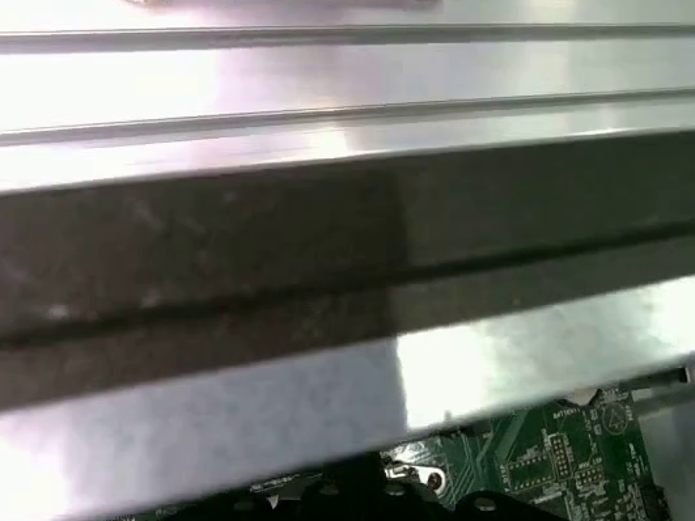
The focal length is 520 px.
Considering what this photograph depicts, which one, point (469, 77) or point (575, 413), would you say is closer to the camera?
point (575, 413)

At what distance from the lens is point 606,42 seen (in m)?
0.282

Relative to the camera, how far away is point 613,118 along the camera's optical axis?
10.93 inches

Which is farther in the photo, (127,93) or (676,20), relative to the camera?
(676,20)

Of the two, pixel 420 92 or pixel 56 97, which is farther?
pixel 420 92

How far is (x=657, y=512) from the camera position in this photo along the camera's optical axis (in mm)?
215

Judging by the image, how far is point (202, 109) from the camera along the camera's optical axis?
8.27 inches

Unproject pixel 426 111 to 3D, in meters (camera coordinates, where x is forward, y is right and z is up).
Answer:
(0.244, 0.037, 0.070)

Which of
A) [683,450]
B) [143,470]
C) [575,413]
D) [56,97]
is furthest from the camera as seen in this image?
[683,450]

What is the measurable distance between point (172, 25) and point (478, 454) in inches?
8.20

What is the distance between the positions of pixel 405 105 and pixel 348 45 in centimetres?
3.7

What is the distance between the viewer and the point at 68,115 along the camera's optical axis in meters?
0.192

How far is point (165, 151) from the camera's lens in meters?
0.204

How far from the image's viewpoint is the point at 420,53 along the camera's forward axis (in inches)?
9.67

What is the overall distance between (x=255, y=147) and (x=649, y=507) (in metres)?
0.216

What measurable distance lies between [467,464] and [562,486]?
0.042m

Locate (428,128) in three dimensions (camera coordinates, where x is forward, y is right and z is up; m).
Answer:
(0.244, 0.038, 0.062)

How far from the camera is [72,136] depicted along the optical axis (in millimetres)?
193

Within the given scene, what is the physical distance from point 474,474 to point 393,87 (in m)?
0.167

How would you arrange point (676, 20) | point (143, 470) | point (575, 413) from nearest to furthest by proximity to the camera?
point (143, 470) → point (575, 413) → point (676, 20)

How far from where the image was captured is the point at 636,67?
28.8 cm

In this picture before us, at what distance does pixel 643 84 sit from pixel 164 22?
251 millimetres

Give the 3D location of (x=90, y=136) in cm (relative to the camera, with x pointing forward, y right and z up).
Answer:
(19.5, -10.0, 4.8)
